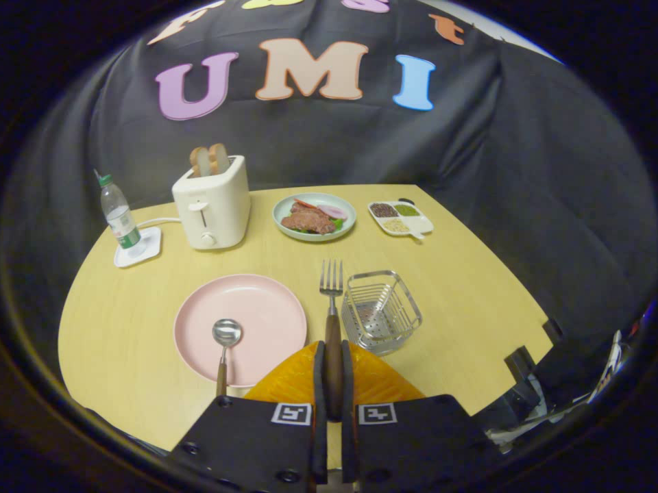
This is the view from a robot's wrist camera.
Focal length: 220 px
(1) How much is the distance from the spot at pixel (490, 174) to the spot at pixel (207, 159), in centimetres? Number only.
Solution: 100.6
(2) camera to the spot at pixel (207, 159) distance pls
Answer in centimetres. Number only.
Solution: 40.5
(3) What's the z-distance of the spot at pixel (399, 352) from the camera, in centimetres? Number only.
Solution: 28.5
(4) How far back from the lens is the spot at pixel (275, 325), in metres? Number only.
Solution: 0.305
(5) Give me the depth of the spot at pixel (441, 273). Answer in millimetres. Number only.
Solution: 434
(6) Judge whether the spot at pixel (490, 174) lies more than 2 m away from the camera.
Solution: no
